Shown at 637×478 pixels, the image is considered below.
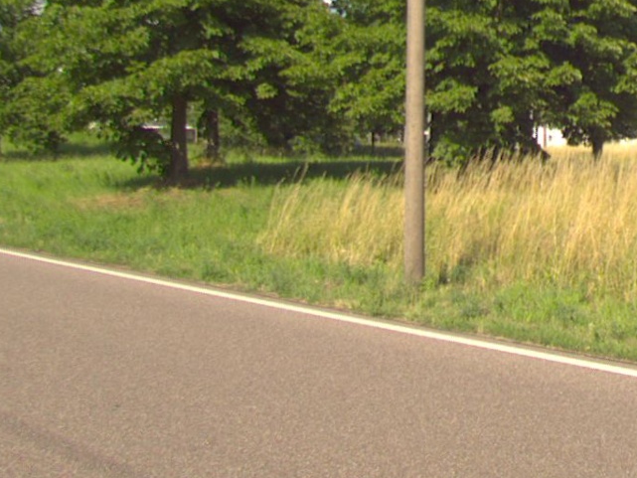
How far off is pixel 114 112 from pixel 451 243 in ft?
35.5

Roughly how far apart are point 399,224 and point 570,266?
8.85 feet

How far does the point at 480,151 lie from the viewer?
19.8 meters

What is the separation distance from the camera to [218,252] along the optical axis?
14.0m

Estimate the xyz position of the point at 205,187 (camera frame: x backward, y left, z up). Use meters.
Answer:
(-23.45, 2.48, 1.18)

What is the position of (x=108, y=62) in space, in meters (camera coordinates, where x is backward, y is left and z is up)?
(-20.96, 4.13, 3.50)

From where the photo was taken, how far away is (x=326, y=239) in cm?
1344

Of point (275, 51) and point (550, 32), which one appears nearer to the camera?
point (550, 32)

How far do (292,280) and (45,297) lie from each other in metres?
2.44

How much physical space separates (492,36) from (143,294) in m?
9.54

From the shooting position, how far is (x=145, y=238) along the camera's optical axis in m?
16.6

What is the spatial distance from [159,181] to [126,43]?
3.62 meters

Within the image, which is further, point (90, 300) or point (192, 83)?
point (192, 83)

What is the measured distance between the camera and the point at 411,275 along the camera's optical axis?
31.9 feet

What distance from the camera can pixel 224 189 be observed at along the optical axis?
76.0 feet

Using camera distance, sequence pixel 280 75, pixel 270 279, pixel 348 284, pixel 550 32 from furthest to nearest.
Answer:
pixel 280 75 → pixel 550 32 → pixel 270 279 → pixel 348 284

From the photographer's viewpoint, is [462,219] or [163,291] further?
[462,219]

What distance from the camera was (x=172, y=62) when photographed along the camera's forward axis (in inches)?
776

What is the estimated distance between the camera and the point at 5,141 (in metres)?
64.7

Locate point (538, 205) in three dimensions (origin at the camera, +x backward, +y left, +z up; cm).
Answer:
(-1222, -274, 39)

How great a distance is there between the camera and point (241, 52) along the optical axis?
2207 centimetres

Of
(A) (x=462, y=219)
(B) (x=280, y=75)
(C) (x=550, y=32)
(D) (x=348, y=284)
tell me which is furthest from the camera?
(B) (x=280, y=75)

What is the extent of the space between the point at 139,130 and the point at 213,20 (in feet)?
10.8
